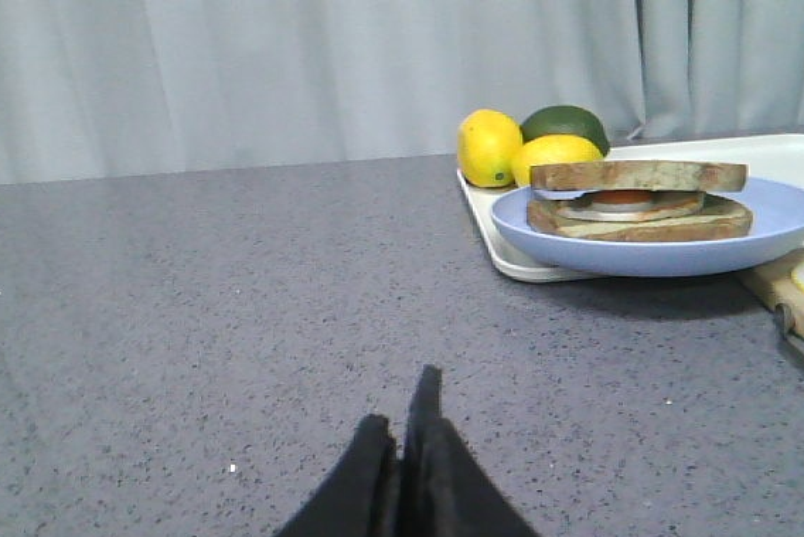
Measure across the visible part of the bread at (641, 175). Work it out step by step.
Actual size ≈ 14.0 cm
Endpoints: (531, 175), (746, 175)
Size in the image = 746 - 531 = 215 px
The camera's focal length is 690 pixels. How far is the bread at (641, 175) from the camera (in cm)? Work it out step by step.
Depth = focal length × actual size / size in the image = 690 × 14.0 / 215 = 44.9 cm
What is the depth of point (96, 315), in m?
0.495
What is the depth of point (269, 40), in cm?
72.2
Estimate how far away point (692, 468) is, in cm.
32.1
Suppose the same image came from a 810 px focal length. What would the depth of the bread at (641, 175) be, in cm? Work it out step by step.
Depth = focal length × actual size / size in the image = 810 × 14.0 / 215 = 52.7 cm
